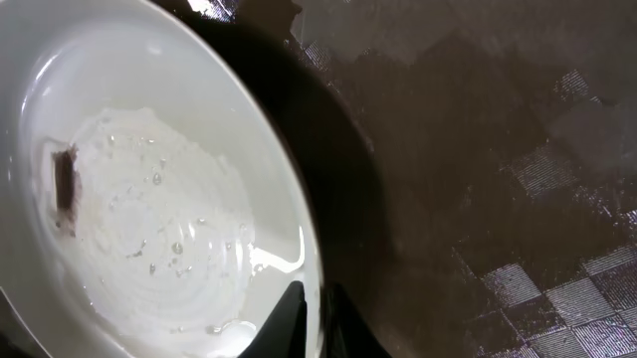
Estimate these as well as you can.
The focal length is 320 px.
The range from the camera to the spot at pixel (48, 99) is 14cm.
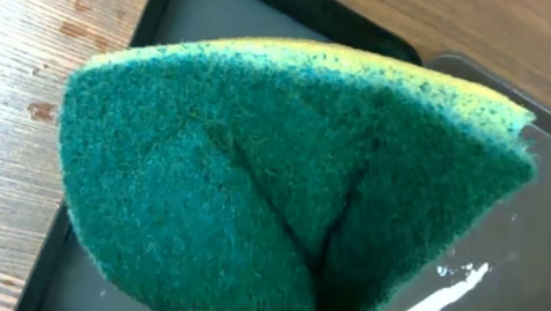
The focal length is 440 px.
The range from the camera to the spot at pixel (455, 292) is 35cm.
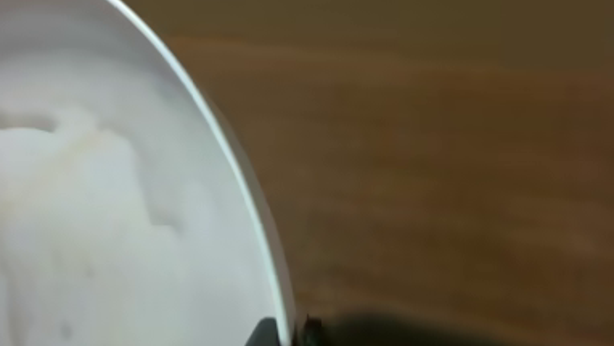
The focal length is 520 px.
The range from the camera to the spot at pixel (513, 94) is 40cm.
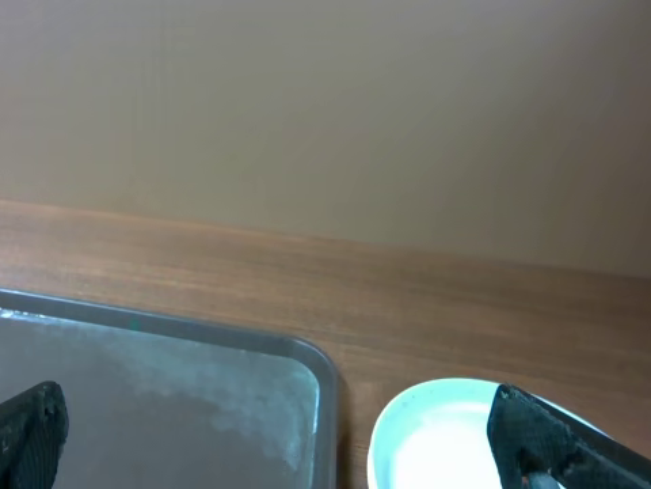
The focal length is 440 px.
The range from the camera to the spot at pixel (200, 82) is 54cm.
